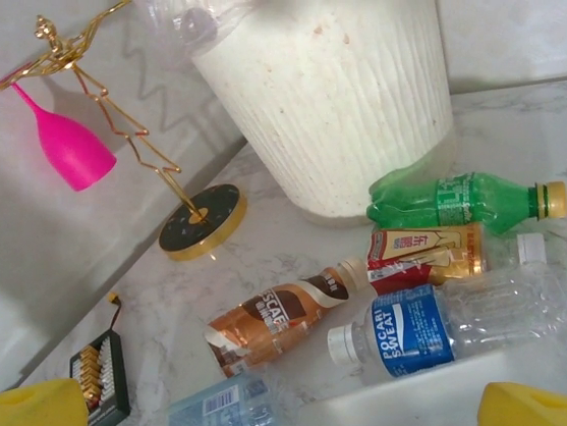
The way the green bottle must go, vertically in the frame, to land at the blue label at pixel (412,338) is down.
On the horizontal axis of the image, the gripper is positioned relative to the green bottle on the left.
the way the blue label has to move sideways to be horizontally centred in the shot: left.
